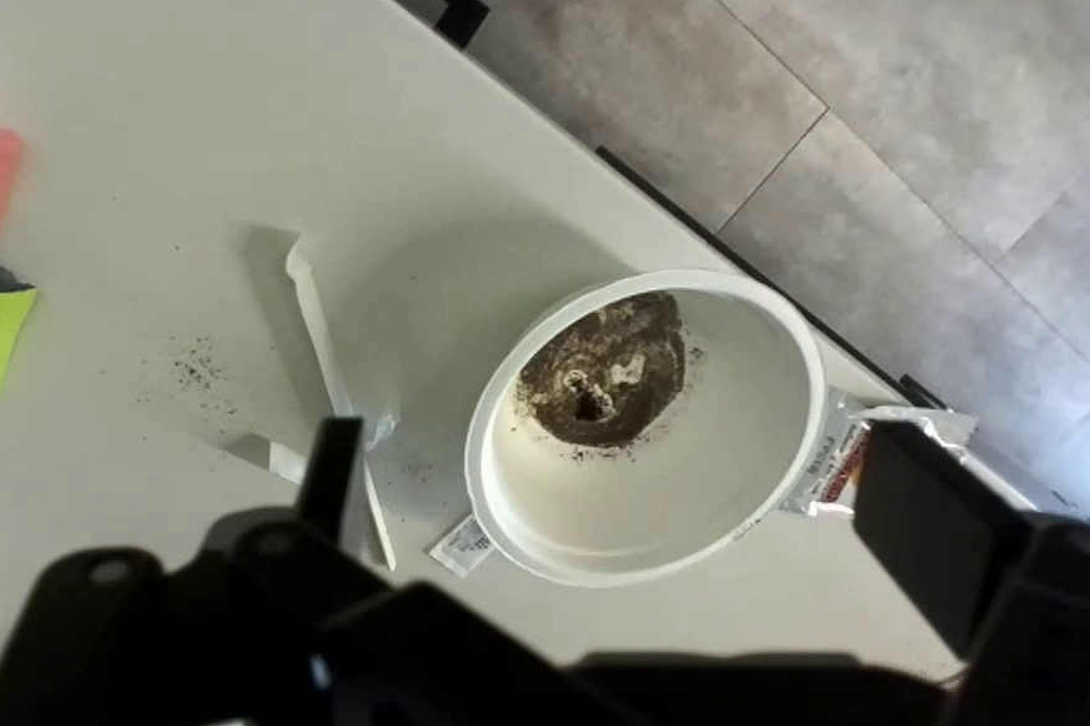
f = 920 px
The breadth of the round bowl seen at (728, 449) is about 15.3 cm.
The estimated distance from the round bowl seen at (728, 449) to the smooth bench seen at (165, 149) is 27.3 cm.
Of the smooth bench seen at (165, 149) and the round bowl seen at (728, 449), the more remote from the camera is the round bowl.
